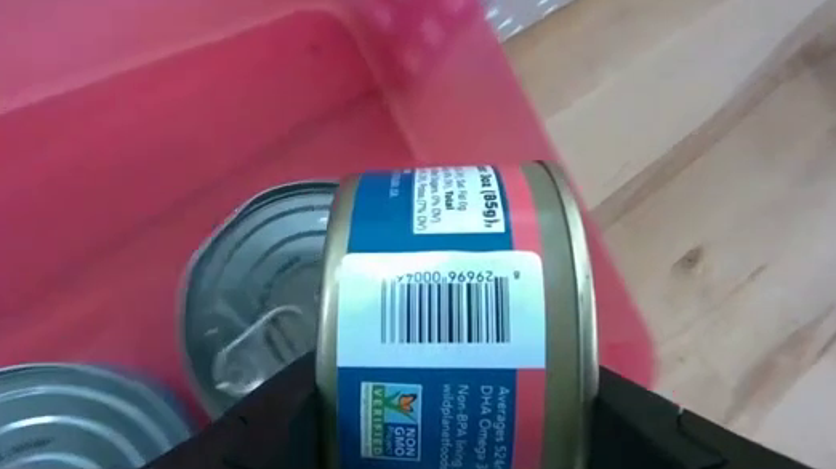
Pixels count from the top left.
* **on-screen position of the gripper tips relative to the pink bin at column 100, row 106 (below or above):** below
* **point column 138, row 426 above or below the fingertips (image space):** below
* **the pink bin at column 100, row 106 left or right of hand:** left
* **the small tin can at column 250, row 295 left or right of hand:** left
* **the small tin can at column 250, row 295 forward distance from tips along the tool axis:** 4.7 centimetres
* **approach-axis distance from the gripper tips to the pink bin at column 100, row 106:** 9.0 centimetres
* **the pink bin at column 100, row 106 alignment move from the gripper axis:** 11.2 centimetres to the left and 4.9 centimetres up
